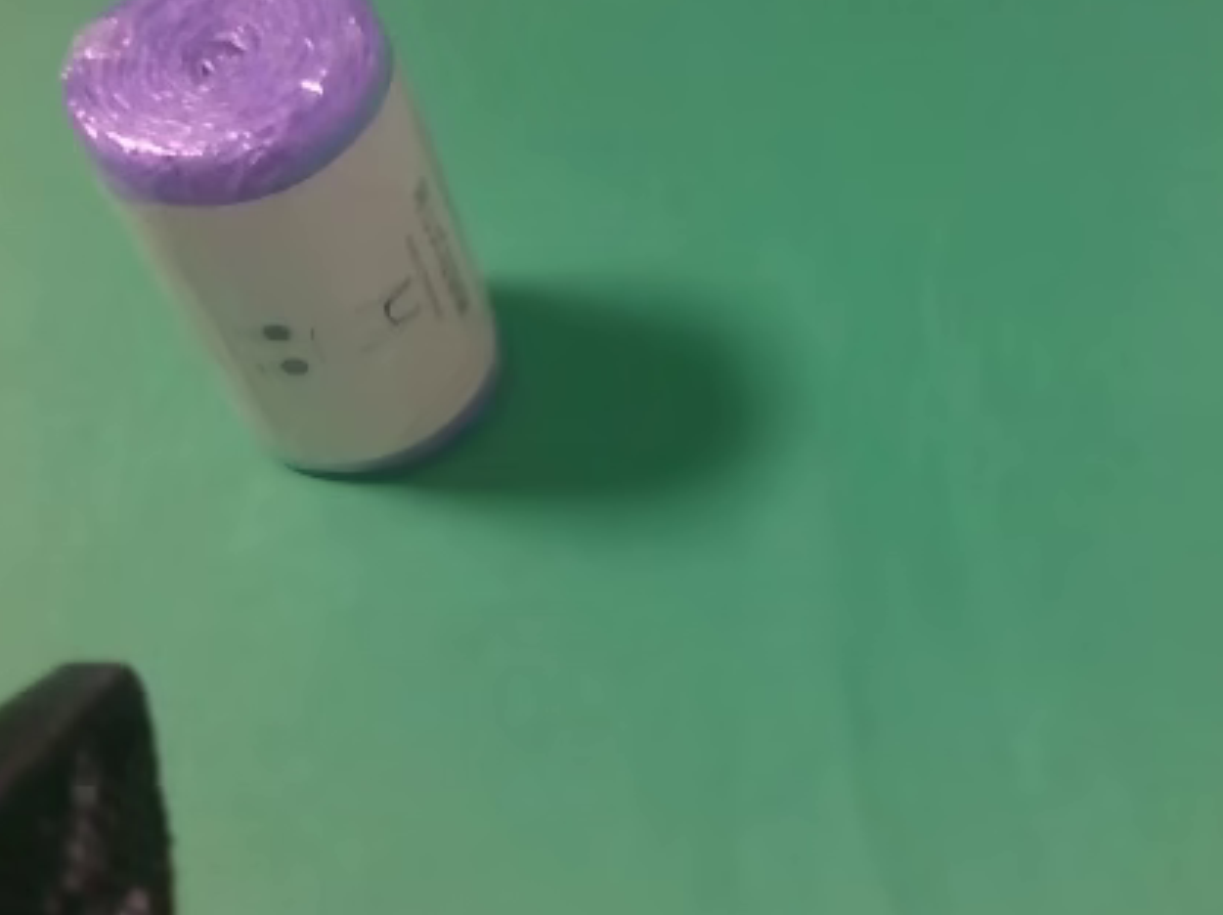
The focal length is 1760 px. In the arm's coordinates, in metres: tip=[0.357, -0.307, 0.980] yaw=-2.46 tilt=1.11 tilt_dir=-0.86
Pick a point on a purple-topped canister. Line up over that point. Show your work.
Purple-topped canister: at (239, 107)
Where the gripper would land: below the image
Offset right in the image ~ -0.118 m
Offset up in the image ~ 0.201 m
Image right, in the arm's axes = (cos(yaw), sin(yaw)) = (cos(-2.46), sin(-2.46)) = (-0.777, -0.630)
Image up, in the arm's axes = (-sin(yaw), cos(yaw)) = (0.630, -0.777)
Move = offset right * image right + offset up * image up = -0.118 * (-0.777, -0.630) + 0.201 * (0.630, -0.777) = (0.218, -0.082) m
Goal = tip + move = (0.357, -0.307) + (0.218, -0.082) = (0.575, -0.389) m
Distance to move = sqrt(0.218**2 + (-0.082)**2) = 0.233 m
Lined up already (within 0.02 m)? 0.233 >= 0.02, so no
